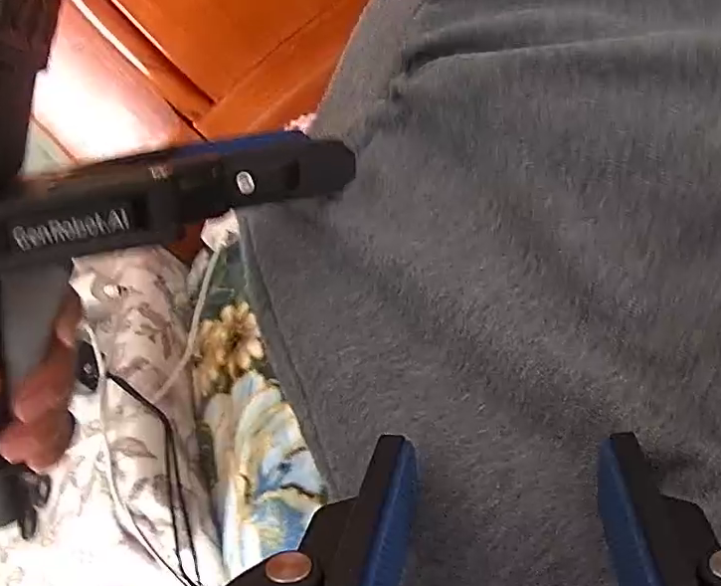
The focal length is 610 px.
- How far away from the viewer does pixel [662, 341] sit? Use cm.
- It's roughly 11.6 cm from the lens.
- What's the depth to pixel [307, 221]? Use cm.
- Close to 19.1 cm.
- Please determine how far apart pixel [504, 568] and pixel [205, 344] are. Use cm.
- Just about 47.8 cm.
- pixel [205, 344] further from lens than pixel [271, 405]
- yep
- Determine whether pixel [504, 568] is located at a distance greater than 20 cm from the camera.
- nope
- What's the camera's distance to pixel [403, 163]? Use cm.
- I'd say 17.5 cm.
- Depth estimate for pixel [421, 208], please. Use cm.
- Pixel [421, 208] sits about 16.6 cm away.
